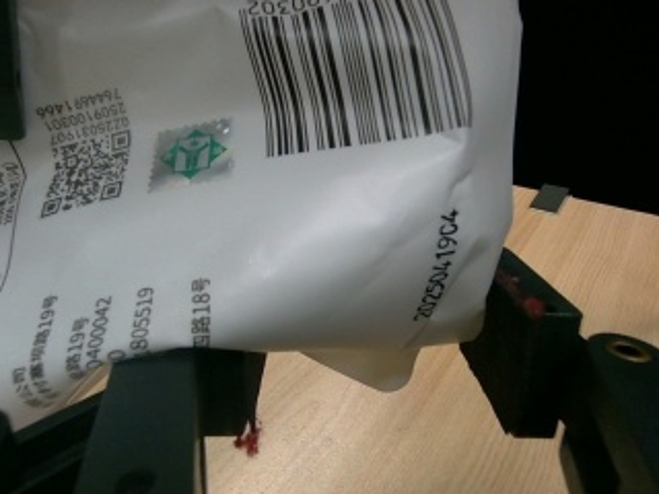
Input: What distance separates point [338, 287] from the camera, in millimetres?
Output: approximately 61 mm
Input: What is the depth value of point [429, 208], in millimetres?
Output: approximately 61 mm
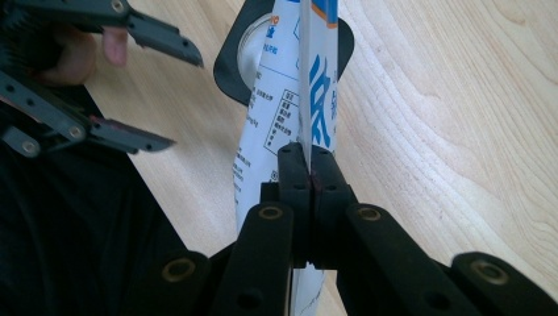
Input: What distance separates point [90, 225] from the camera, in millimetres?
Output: approximately 297 mm
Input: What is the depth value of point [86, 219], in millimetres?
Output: approximately 296 mm
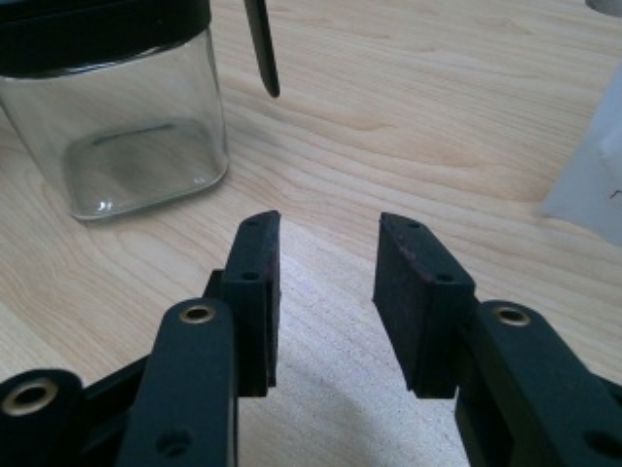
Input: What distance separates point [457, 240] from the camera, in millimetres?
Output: approximately 167 mm
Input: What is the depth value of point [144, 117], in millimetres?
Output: approximately 138 mm
